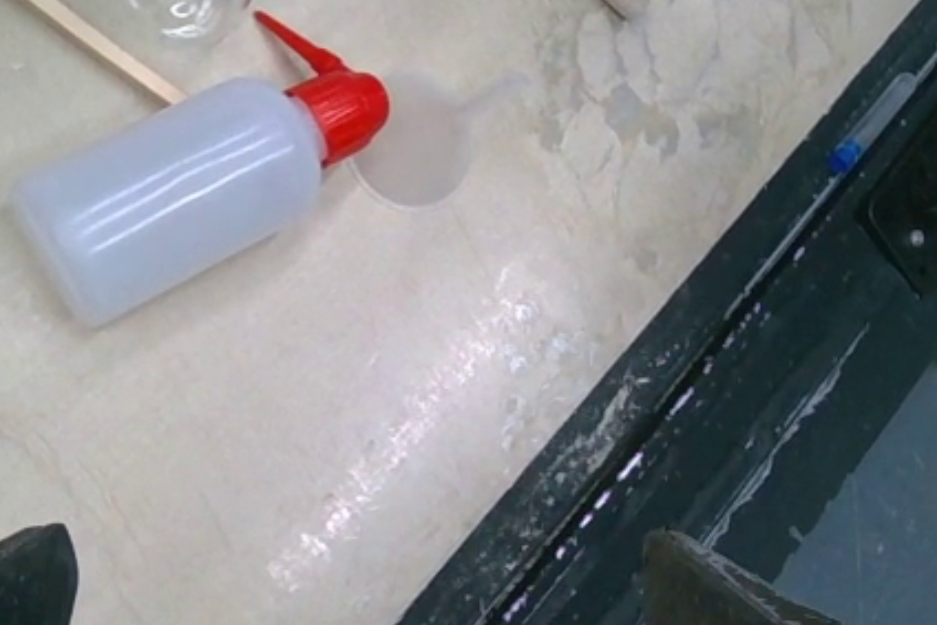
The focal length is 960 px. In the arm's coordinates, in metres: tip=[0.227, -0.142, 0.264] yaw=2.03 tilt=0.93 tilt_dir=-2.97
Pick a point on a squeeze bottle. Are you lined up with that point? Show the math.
Squeeze bottle: at (164, 197)
Going straight down, the gripper lands at: (148, 470)
Error right in the picture ≈ -0.003 m
Error up in the picture ≈ 0.098 m
Picture right, in the arm's axes = (cos(yaw), sin(yaw)) = (cos(2.03), sin(2.03)) = (-0.443, 0.896)
Picture up, in the arm's axes = (-sin(yaw), cos(yaw)) = (-0.896, -0.443)
Move = error right × picture right + error up × picture up = -0.003 × (-0.443, 0.896) + 0.098 × (-0.896, -0.443) = (-0.086, -0.046) m
Goal = tip + move = (0.227, -0.142) + (-0.086, -0.046) = (0.141, -0.188) m
Length of the move = √((-0.086)² + (-0.046)²) = 0.098 m
Lined up (within 0.02 m)? 0.098 ≥ 0.02, so no
